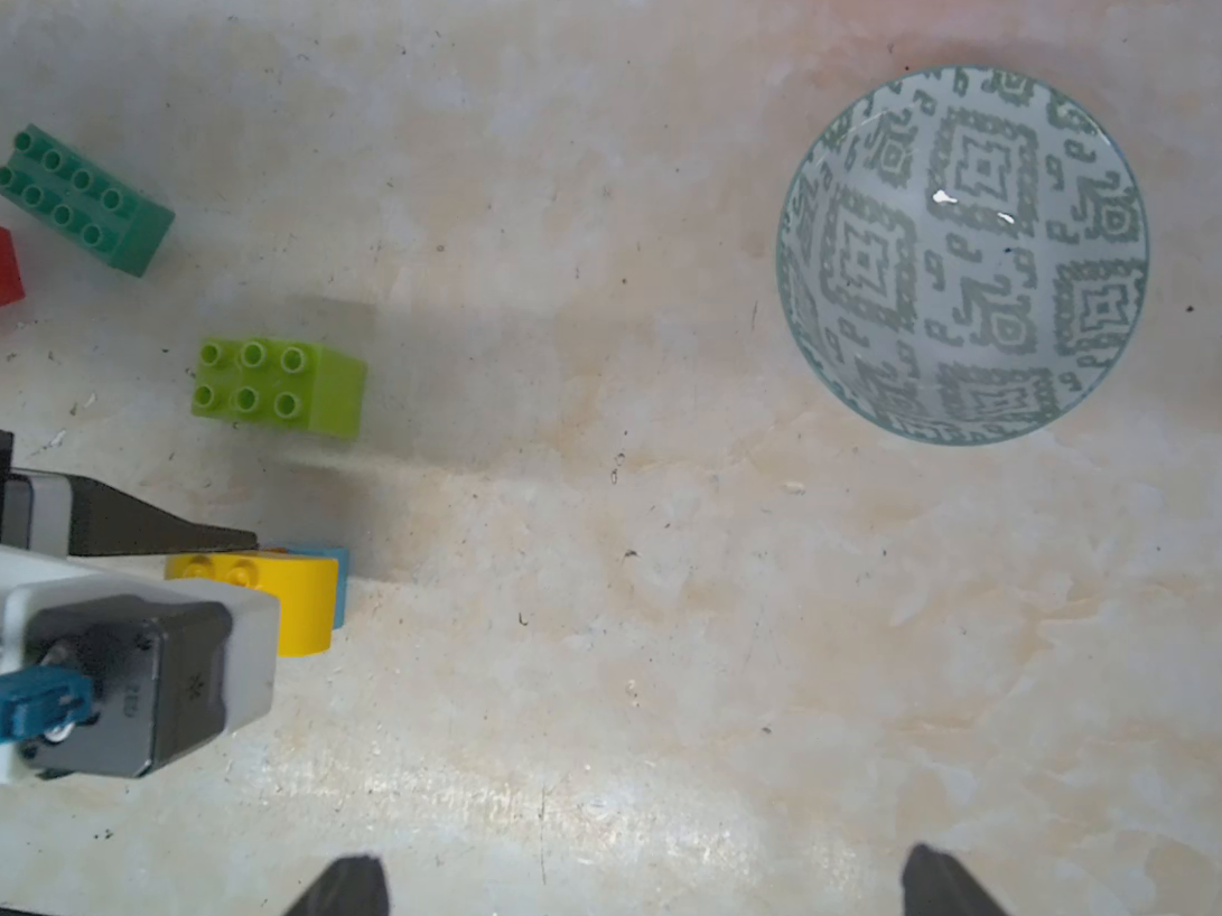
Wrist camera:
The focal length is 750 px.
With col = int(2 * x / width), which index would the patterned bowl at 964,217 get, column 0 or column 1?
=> column 1
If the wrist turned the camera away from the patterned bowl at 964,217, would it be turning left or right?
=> left
